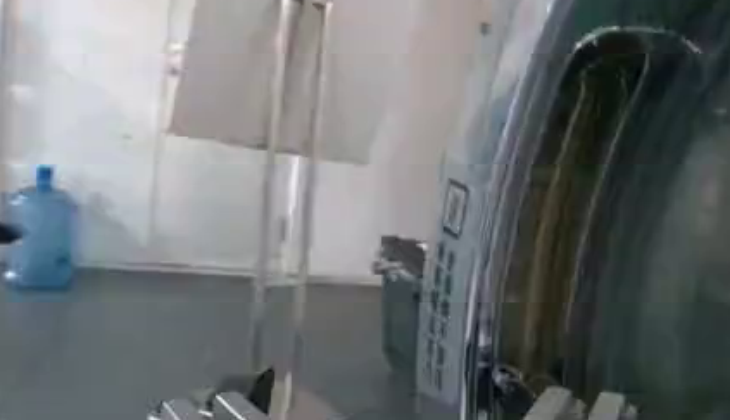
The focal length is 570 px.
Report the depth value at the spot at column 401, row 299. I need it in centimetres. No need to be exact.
161 cm.
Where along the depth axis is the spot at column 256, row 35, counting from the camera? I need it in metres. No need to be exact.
1.33 m.
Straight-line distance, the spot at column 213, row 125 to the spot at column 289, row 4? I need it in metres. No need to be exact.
0.33 m.
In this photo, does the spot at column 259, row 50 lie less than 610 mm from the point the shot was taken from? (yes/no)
No.
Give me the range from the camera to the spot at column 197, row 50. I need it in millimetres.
1285 mm.
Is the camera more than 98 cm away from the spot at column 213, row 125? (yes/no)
Yes.
